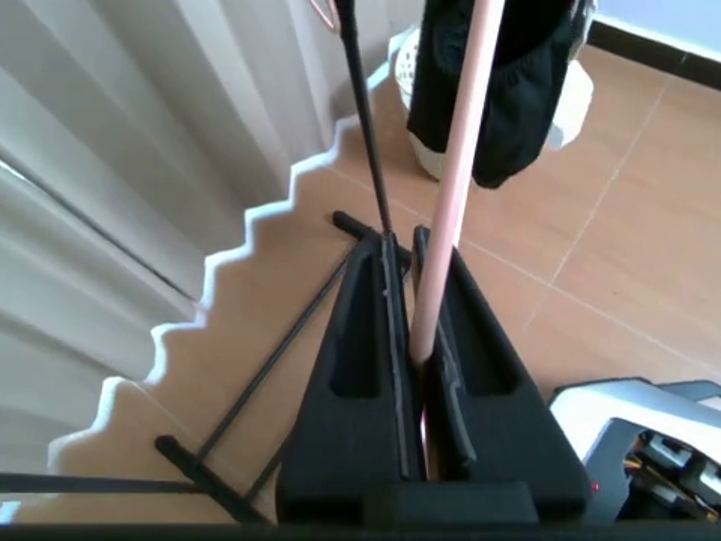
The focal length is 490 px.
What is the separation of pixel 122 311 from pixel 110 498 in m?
0.469

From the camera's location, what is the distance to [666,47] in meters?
1.419

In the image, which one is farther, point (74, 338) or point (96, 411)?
point (96, 411)

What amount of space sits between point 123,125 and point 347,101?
0.775 m

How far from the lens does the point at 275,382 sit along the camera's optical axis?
1254mm

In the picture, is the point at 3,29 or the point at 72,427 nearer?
the point at 3,29

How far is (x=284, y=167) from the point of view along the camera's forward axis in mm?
1417

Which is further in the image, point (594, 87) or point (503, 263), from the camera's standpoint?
point (594, 87)

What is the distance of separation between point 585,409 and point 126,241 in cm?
90.8

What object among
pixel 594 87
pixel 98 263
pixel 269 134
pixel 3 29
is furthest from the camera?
pixel 594 87

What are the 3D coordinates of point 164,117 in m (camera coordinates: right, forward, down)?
(-0.398, 0.995, -0.311)

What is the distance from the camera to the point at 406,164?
1.461 m

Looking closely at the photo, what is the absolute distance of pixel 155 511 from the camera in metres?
1.169

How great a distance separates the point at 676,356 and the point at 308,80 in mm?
1136

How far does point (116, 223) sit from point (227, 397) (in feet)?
1.736

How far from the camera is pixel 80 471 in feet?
4.051

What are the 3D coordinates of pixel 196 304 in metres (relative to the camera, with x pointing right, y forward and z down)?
(-0.441, 1.318, 0.090)

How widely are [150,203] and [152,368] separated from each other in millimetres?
466

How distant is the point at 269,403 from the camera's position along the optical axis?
123.5 centimetres

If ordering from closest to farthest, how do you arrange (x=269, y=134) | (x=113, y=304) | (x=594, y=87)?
(x=113, y=304) < (x=269, y=134) < (x=594, y=87)

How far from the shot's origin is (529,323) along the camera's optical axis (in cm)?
122.6

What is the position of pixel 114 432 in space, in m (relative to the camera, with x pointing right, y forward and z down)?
(-0.633, 1.262, 0.417)

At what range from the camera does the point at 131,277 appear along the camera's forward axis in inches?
40.94
